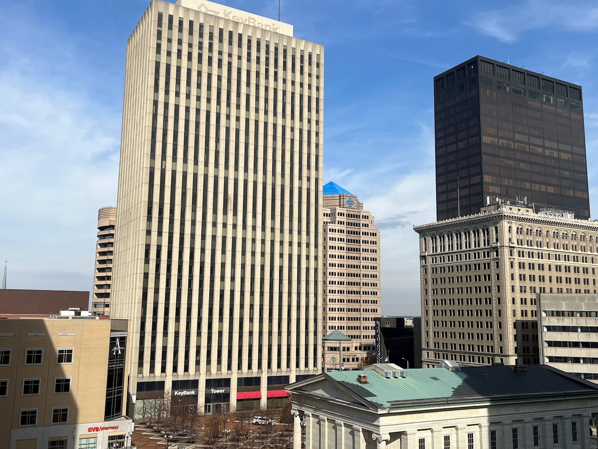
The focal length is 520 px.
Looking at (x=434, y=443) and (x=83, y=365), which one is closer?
(x=434, y=443)

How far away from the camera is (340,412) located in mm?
66938

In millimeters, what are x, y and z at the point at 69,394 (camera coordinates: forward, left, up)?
(76812, 33610, -24804)

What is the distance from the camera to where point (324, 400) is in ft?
230

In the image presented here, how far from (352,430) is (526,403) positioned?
78.1 feet

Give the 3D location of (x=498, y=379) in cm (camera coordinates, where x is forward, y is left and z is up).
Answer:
(7394, -2814, -2188)

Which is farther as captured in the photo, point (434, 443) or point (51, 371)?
point (51, 371)

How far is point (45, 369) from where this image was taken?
75.7 m

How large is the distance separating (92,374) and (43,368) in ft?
23.1

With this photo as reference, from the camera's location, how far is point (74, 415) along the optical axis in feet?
253

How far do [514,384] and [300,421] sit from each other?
3069 centimetres

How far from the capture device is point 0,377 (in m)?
72.7

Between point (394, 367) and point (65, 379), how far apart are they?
48121 mm

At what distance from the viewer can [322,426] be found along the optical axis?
2795 inches

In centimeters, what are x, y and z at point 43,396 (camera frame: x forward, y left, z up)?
(7494, 3652, -2457)

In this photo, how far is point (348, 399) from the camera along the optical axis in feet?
213

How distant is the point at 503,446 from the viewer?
6662cm

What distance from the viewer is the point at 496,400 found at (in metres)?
67.3

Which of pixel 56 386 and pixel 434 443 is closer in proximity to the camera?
pixel 434 443

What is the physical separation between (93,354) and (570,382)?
7072 centimetres

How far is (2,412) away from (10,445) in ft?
15.3
